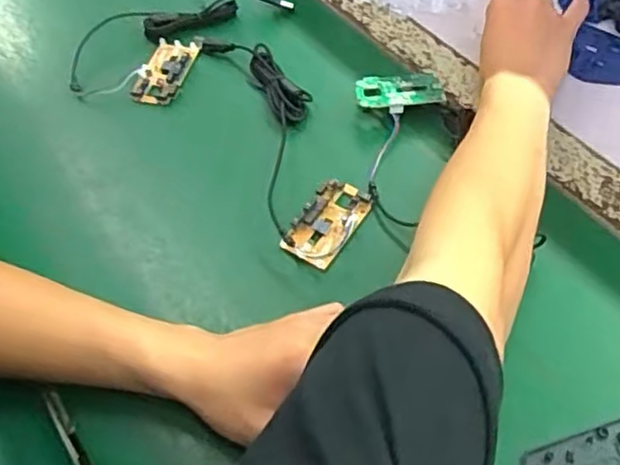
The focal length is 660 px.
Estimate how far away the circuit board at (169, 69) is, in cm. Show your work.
Opposite edges: (178, 40), (144, 104)
Real size ≈ 7.2 cm
Size in the image = sqrt((178 - 144)^2 + (104 - 40)^2) = 72 px
Distance from the camera = focal length * real size / size in the image = 660 * 7.2 / 72 = 66.0 cm
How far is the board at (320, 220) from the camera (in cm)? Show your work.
Opposite edges: (353, 186), (298, 260)
Real size ≈ 7.4 cm
Size in the image = sqrt((353 - 298)^2 + (260 - 186)^2) = 92 px
Distance from the camera = focal length * real size / size in the image = 660 * 7.4 / 92 = 53.1 cm
